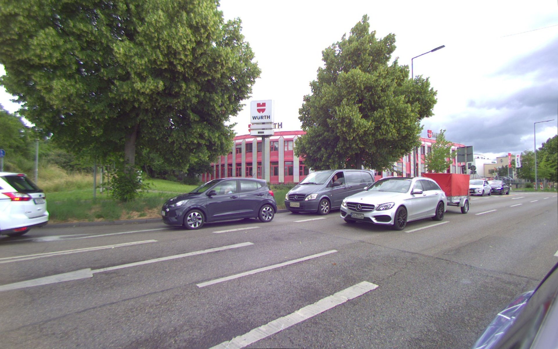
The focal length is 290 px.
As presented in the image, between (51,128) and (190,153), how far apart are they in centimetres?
565

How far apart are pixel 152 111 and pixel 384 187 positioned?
8.54 meters

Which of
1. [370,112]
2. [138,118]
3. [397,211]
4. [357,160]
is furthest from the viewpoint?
[357,160]

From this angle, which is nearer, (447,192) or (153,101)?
(153,101)

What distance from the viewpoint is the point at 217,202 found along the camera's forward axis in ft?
28.3

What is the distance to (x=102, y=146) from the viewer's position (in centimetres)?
1231

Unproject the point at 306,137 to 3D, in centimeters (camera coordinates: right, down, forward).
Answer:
(214, -222, 1989)

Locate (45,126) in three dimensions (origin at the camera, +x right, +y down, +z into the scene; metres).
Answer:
(-8.49, -1.61, 10.67)

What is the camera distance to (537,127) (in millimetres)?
48212

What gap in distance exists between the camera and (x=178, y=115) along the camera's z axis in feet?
37.9

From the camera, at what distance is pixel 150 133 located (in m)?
11.6

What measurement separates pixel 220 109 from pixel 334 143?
949 centimetres

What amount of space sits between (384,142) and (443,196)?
32.3ft

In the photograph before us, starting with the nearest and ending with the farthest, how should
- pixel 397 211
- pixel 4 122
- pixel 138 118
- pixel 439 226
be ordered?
pixel 397 211 → pixel 439 226 → pixel 138 118 → pixel 4 122

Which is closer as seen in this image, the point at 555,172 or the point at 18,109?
the point at 18,109

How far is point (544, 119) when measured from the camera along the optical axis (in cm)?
4768

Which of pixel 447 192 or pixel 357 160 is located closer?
pixel 447 192

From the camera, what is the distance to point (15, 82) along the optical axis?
11.0m

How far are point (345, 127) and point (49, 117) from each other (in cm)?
1344

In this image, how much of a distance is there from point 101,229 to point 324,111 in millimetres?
14611

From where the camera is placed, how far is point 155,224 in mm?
9437

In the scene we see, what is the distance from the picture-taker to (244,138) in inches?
1723

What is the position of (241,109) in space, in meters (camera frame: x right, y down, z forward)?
(-1.44, -2.58, 12.49)
